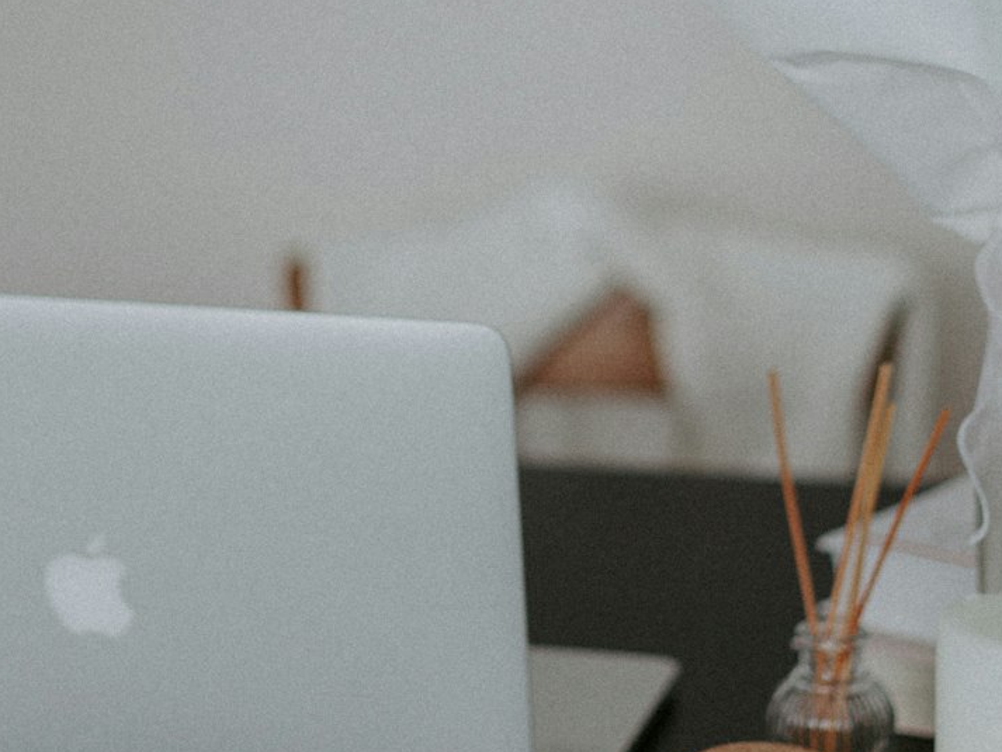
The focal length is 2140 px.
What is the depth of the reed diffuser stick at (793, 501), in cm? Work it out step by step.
Edge pixels: (769, 374), (813, 628)
Real span ≈ 11.0 cm
Apparent span = √((813 - 769)² + (628 - 374)²) = 258 px
Depth = focal length × real span / apparent span = 2140 × 11.0 / 258 = 91.2 cm
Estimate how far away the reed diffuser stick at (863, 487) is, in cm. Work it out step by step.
Edge pixels: (888, 364), (840, 636)
Real span ≈ 11.6 cm
Apparent span = √((888 - 840)² + (636 - 364)²) = 276 px
Depth = focal length × real span / apparent span = 2140 × 11.6 / 276 = 89.9 cm
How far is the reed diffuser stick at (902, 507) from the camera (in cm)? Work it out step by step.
Edge pixels: (946, 410), (848, 632)
Real span ≈ 10.2 cm
Apparent span = √((946 - 848)² + (632 - 410)²) = 243 px
Depth = focal length × real span / apparent span = 2140 × 10.2 / 243 = 89.8 cm
